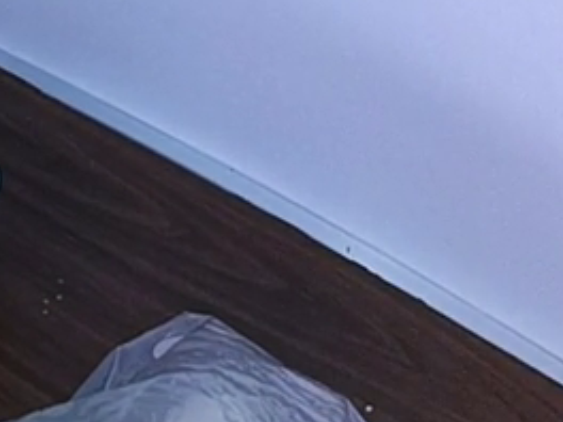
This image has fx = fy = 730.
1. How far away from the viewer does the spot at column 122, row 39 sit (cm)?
50.8
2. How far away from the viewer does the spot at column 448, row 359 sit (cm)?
46.9
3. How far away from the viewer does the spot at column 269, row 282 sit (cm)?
46.7
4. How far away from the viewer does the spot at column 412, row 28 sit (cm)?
41.7
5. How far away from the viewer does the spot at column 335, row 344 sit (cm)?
45.1
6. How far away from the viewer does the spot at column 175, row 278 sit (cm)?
44.8
